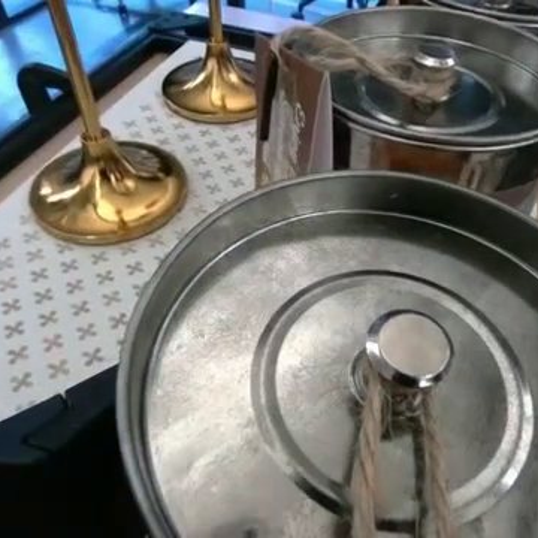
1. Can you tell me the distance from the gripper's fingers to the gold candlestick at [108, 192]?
roughly 142 millimeters
